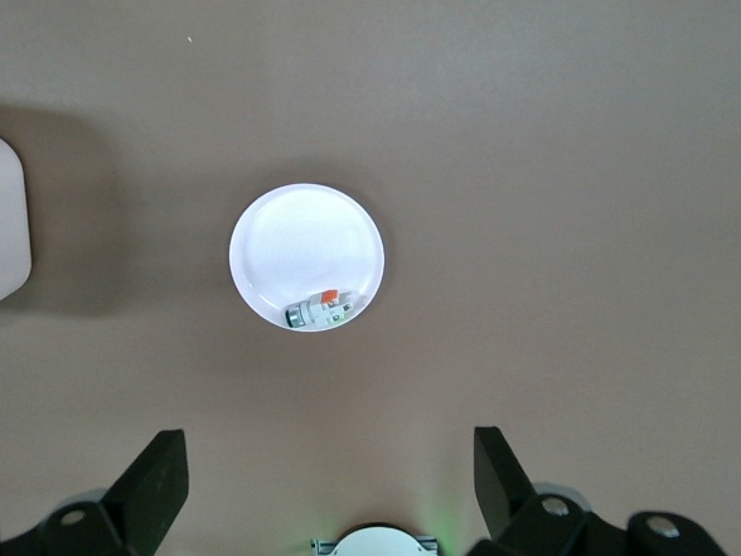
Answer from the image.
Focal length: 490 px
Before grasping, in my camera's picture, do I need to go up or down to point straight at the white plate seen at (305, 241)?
up

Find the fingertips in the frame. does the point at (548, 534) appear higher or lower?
lower

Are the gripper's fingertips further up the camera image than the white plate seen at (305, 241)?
no

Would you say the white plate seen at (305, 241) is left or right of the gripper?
left

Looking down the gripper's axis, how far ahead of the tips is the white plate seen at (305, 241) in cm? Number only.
43.1

